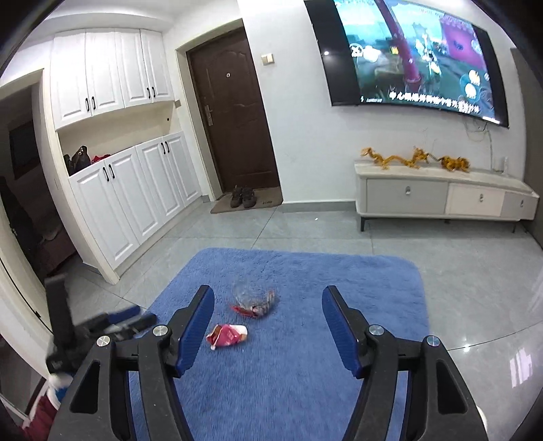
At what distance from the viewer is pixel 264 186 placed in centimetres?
236.3

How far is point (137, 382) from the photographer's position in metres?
0.257

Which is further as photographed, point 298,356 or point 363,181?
point 363,181

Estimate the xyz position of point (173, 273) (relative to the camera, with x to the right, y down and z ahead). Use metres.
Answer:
(-0.664, 0.259, 1.345)

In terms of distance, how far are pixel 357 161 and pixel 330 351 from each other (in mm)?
1345

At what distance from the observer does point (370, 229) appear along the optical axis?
51.19 inches

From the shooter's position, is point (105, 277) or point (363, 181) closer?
point (363, 181)

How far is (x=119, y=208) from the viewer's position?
1380mm

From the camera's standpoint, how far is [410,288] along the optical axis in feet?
1.063

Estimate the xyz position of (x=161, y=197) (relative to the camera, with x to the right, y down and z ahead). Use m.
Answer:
(-1.042, -0.375, 1.832)

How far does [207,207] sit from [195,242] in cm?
73.2

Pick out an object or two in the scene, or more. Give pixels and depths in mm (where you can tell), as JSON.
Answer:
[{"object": "blue rug", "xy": [339, 278], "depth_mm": 401}, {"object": "white TV cabinet", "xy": [441, 196], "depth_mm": 980}, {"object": "brown door", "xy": [234, 112], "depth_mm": 1967}, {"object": "large TV", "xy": [407, 54]}]

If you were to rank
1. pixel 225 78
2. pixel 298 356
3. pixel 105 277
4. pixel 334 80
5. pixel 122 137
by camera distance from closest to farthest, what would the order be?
pixel 298 356 < pixel 334 80 < pixel 105 277 < pixel 122 137 < pixel 225 78

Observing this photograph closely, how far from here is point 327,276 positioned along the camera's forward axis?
412 mm

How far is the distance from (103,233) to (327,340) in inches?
65.63

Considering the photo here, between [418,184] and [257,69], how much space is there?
1.353 metres

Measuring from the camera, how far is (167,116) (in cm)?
192.0

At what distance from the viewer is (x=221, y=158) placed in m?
2.342
